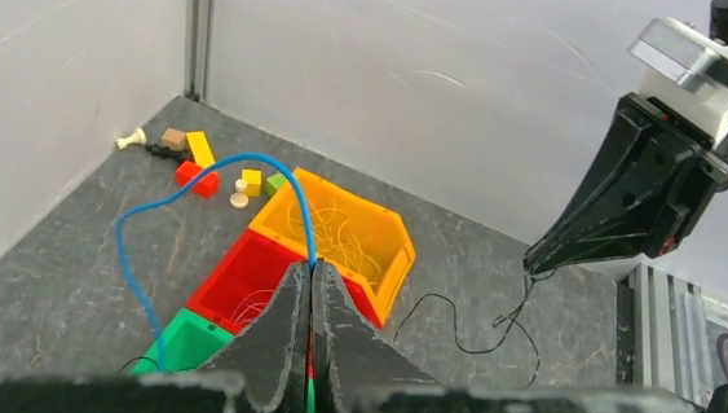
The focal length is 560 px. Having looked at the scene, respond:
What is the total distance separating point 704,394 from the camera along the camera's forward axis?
0.712 meters

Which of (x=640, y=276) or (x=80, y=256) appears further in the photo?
(x=640, y=276)

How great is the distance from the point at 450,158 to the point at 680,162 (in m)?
0.490

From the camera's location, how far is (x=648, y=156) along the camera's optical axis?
35.6 cm

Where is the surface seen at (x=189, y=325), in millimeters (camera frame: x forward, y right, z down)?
(513, -165, 112)

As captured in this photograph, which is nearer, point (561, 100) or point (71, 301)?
point (71, 301)

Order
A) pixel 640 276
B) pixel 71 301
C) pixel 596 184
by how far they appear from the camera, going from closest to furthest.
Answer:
pixel 596 184, pixel 71 301, pixel 640 276

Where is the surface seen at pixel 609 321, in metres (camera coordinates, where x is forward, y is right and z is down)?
(0.760, 0.321, 0.152)

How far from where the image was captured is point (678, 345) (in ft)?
2.492

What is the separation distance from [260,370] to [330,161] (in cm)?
76.4

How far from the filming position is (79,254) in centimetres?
61.5

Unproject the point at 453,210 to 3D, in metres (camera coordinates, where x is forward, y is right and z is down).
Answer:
(0.827, 0.128, 0.006)

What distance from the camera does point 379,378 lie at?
76mm

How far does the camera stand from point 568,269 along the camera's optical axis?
31.69 inches

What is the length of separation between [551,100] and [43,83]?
59.5 cm

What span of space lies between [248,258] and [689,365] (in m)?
0.576

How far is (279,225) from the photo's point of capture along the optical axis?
67.8cm

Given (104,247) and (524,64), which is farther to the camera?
(524,64)

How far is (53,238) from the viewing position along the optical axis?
61.9 cm

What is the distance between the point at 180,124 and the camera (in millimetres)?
800

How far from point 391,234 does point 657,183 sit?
367 millimetres

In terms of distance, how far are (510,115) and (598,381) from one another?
1.138 ft

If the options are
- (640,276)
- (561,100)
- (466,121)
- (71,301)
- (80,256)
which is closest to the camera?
(71,301)
